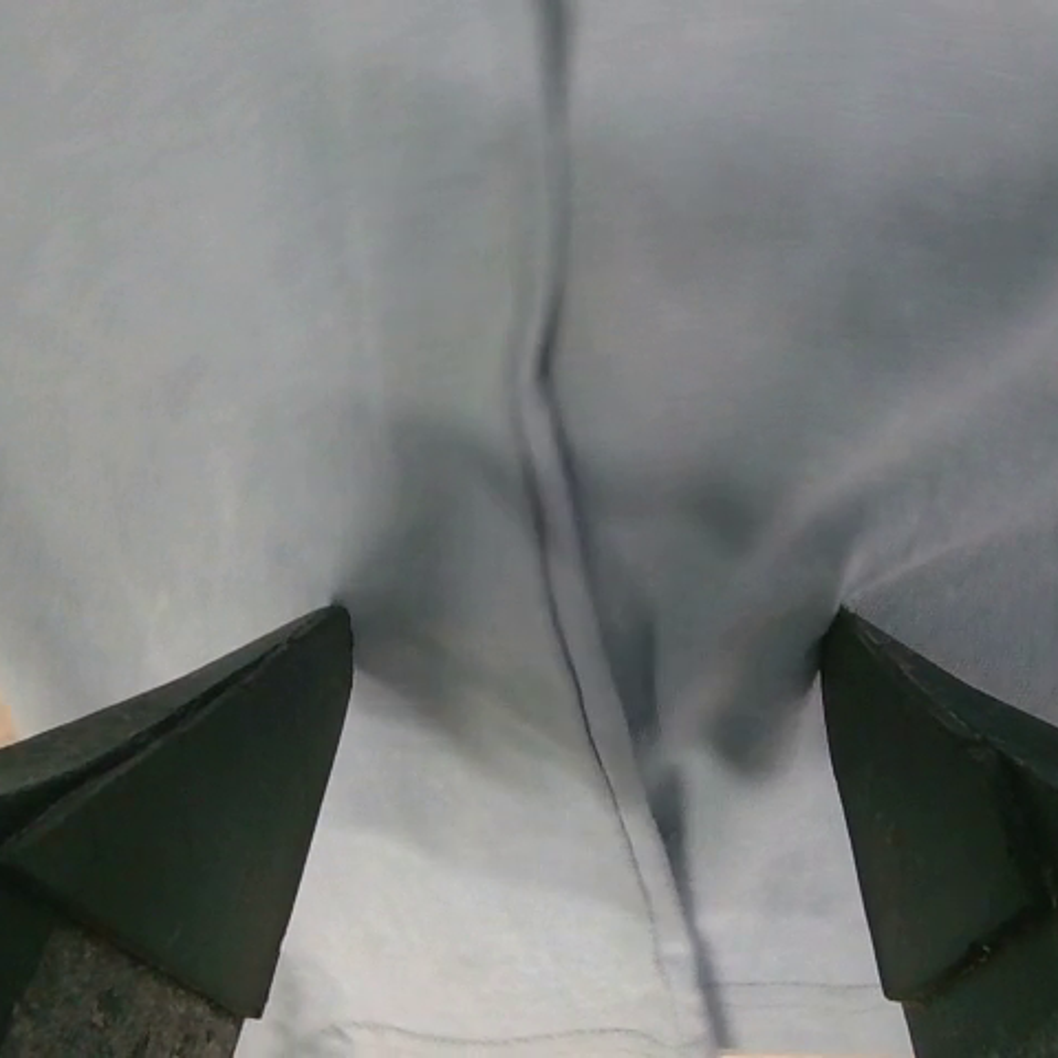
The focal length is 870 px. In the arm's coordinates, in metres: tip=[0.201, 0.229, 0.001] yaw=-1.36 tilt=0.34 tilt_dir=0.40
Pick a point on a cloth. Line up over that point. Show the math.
Cloth: at (600, 342)
Spot straight below the gripper: (579, 632)
Gap right in the image ≈ 0.004 m
Gap up in the image ≈ 0.054 m
Image right, in the arm's axes = (cos(yaw), sin(yaw)) = (cos(-1.36), sin(-1.36)) = (0.209, -0.978)
Image up, in the arm's axes = (-sin(yaw), cos(yaw)) = (0.978, 0.209)
Move = gap right × image right + gap up × image up = 0.004 × (0.209, -0.978) + 0.054 × (0.978, 0.209) = (0.054, 0.007) m
Target = tip + move = (0.201, 0.229) + (0.054, 0.007) = (0.255, 0.236) m
Length of the move = √(0.054² + 0.007²) = 0.054 m
Lined up to begin with (within 0.02 m)? 0.054 ≥ 0.02, so no
